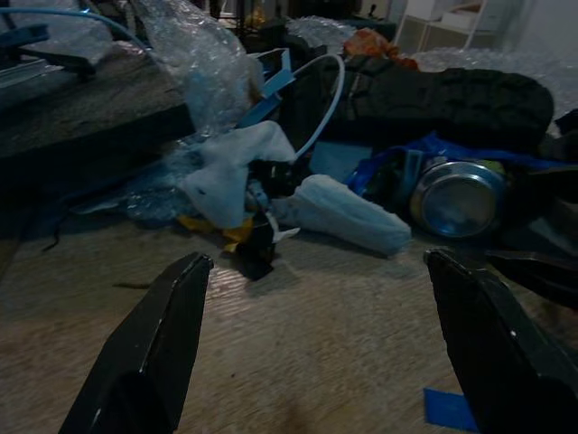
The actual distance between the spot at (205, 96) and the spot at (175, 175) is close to 3.0 inches.
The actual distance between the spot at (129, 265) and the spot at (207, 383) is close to 3.6 inches.
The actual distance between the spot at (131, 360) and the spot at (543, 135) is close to 12.4 inches.
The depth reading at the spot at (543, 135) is 11.0 inches.
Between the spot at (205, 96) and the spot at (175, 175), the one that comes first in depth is the spot at (175, 175).
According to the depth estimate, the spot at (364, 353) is 7.1 inches from the camera.
